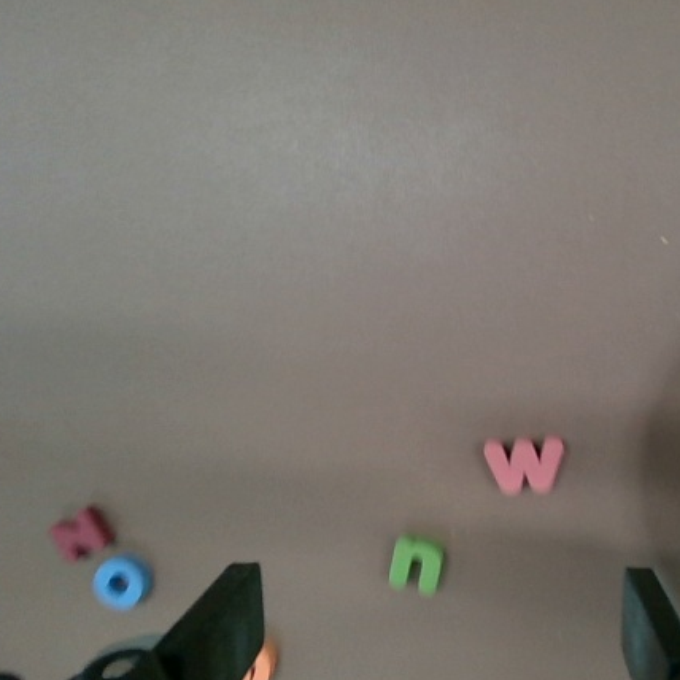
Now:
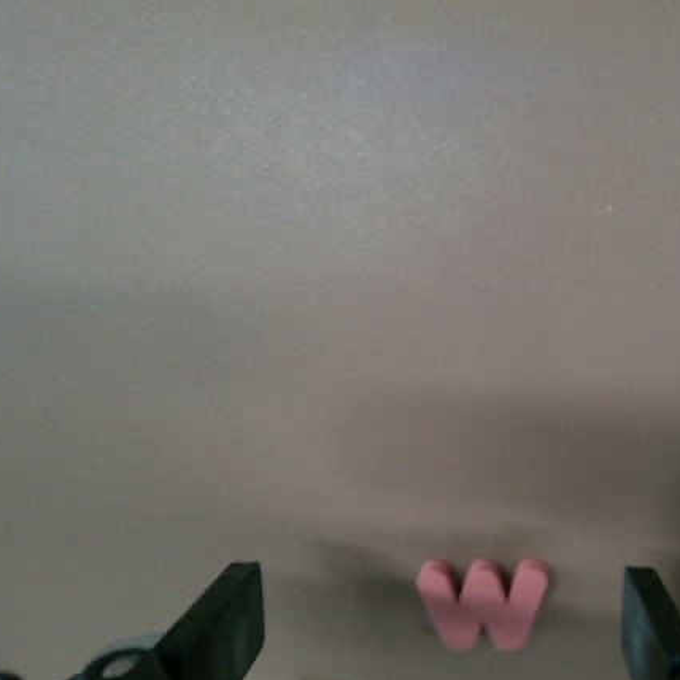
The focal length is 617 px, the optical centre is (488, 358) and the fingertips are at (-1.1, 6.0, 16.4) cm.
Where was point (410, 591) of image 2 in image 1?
[478, 457]
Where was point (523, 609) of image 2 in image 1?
[549, 464]
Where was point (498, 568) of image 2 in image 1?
[532, 442]
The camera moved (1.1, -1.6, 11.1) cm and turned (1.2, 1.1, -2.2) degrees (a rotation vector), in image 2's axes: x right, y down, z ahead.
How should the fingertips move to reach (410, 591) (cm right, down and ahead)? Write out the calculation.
Match in image 1: (478, 457)
Lens distortion: small
Corrected for the turn = (478, 457) rotated by (-1.2, -1.1, 2.2) degrees = (462, 470)
Parallax in y = 470 - 591 = -121 px
Pixels from centre = 470 - 358 = 112 px
Depth = (focal length * move down - pixels from centre * move ahead) / parallax = (617 * (-1.6) - 112 * 11.1) / (-121) = (-987.2 - 1243.2) / (-121) = -2230.4 / (-121) = 18.4 cm
Right of the camera = (x - centre x) * depth / focal length = (410 - 488) * 18.4 / 617 = -2.3 cm
Down from the camera = (y - centre y) * depth / focal length = (591 - 358) * 18.4 / 617 = 6.9 cm
From the fingertips = (right, down, depth) - fingertips = (-2.3, 6.9, 18.4) - (-1.1, 6.0, 16.4) = (-1.2, 0.9, 2.0) cm
Between the fingers? no
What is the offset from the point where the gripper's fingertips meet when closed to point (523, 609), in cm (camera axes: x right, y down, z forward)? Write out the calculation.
Match in image 1: (549, 464)
Lens distortion: small
Corrected for the turn = (549, 464) rotated by (-1.2, -1.1, 2.2) degrees = (533, 479)
Parallax in y = 479 - 609 = -130 px
Pixels from centre = 479 - 358 = 121 px
Depth = (focal length * move down - pixels from centre * move ahead) / parallax = (617 * (-1.6) - 121 * 11.1) / (-130) = (-987.2 - 1343.1) / (-130) = -2330.3 / (-130) = 17.9 cm
Right of the camera = (x - centre x) * depth / focal length = (523 - 488) * 17.9 / 617 = 1.0 cm
Down from the camera = (y - centre y) * depth / focal length = (609 - 358) * 17.9 / 617 = 7.3 cm
From the fingertips = (right, down, depth) - fingertips = (1.0, 7.3, 17.9) - (-1.1, 6.0, 16.4) = (2.1, 1.3, 1.5) cm
Between the fingers? maybe
